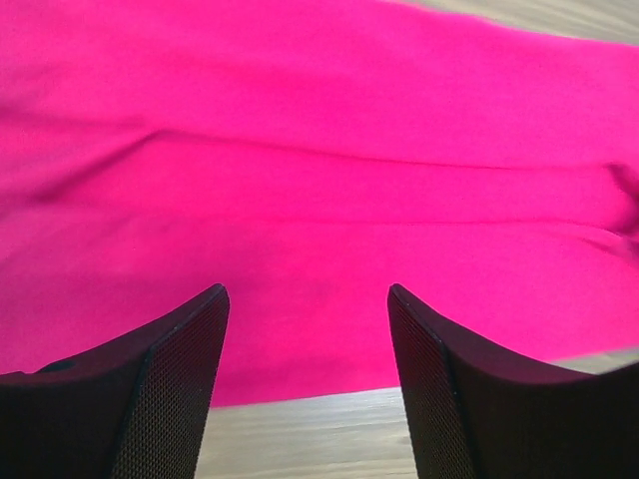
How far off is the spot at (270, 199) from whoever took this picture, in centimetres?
22.9 centimetres.

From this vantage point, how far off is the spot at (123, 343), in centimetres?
8.9 centimetres.

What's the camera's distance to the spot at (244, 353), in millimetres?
228 millimetres.

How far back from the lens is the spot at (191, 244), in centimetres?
21.6 centimetres.

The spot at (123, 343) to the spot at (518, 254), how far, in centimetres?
28.0 centimetres.

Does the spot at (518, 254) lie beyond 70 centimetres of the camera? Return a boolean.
False

